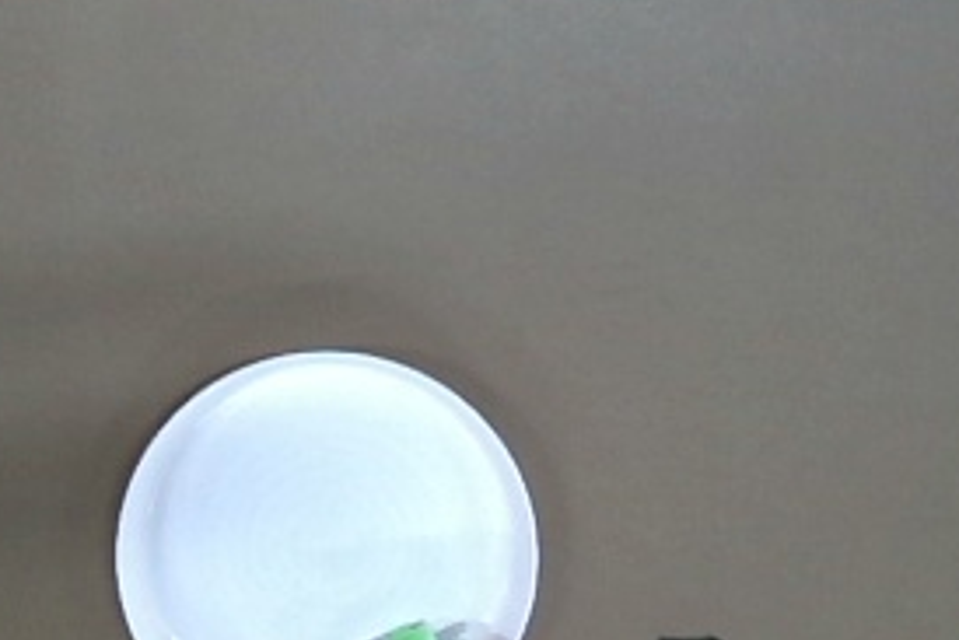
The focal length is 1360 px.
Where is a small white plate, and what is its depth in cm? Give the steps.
Position in the image: (327, 501)
Edge pixels: (117, 557), (537, 557)
Span in pixels = 537 − 117 = 420 px
True span ≈ 18.4 cm
Distance from the camera = focal length × true span / span in pixels = 1360 × 18.4 / 420 = 59.6 cm
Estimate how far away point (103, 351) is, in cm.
60.2
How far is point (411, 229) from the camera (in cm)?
59.9
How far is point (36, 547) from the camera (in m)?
0.607
